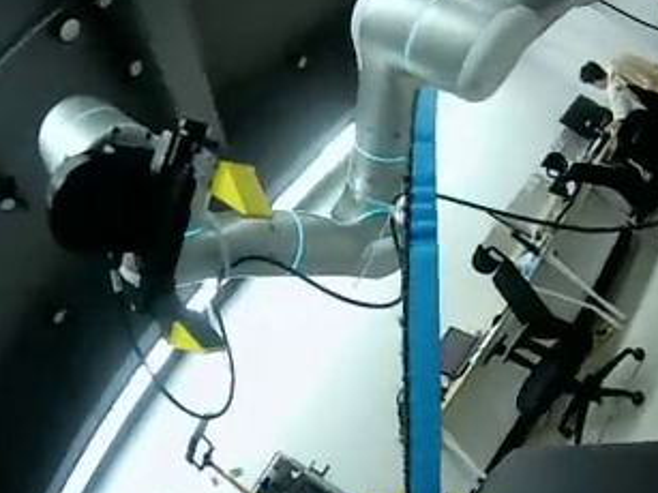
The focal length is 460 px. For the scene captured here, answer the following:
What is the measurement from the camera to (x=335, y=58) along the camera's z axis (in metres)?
3.961

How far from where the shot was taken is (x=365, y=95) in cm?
55.1

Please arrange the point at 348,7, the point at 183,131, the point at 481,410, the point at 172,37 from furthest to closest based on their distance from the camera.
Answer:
1. the point at 348,7
2. the point at 481,410
3. the point at 172,37
4. the point at 183,131

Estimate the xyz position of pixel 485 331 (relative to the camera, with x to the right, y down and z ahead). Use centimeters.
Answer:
(105.0, 55.8, 287.6)

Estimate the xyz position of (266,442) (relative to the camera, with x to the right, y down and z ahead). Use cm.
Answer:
(-48.0, 135.1, 296.8)

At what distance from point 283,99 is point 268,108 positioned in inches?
5.88

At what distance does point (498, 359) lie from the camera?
2840 millimetres

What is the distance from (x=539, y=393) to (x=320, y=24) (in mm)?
3424

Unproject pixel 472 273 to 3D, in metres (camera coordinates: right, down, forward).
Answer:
(1.076, 0.187, 3.284)

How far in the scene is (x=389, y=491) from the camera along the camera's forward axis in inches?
108.35

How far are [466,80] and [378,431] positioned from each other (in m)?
2.886

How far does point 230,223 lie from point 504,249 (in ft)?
9.956

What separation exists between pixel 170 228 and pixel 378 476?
2.975 metres

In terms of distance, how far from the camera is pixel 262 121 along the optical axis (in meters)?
3.735

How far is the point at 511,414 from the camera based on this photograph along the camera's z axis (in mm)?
2856

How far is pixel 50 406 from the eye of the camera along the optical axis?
303.1 centimetres

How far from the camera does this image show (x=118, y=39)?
2.285 m

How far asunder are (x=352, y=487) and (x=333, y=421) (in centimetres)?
48.9

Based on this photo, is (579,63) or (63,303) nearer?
(63,303)

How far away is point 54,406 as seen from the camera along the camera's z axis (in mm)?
3051

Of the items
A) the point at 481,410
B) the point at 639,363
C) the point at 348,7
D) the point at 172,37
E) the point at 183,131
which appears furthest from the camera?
the point at 348,7

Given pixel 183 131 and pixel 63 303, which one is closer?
pixel 183 131

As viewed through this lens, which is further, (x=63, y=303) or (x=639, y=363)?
(x=63, y=303)
